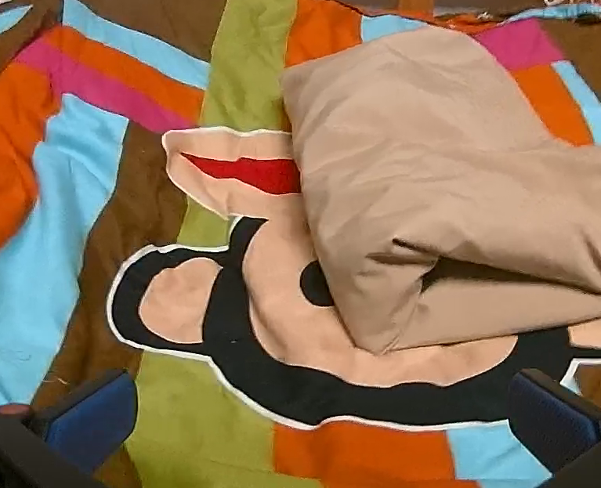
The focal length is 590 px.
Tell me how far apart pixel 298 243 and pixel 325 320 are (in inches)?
3.06

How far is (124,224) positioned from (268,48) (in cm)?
28.7

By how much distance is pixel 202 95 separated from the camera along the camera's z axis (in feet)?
1.68

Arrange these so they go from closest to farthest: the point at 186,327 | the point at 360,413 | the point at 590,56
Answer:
the point at 360,413
the point at 186,327
the point at 590,56

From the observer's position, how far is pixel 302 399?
0.30m

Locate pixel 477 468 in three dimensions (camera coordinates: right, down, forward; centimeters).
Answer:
(8.3, 10.7, 25.3)

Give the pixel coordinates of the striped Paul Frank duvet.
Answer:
(229, 466)

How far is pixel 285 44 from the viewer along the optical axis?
58.8 cm

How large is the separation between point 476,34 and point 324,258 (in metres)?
0.47

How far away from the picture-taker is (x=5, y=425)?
0.09m

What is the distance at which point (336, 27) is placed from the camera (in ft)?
2.06

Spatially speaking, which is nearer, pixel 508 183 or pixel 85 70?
pixel 508 183

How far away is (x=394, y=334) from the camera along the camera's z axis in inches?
12.61

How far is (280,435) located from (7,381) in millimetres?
138

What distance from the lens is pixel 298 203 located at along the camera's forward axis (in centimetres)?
45.0

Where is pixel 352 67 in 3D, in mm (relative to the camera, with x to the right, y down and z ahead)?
(39, -134, 429)

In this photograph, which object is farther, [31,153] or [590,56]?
[590,56]

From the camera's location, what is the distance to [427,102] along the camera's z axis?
0.41m
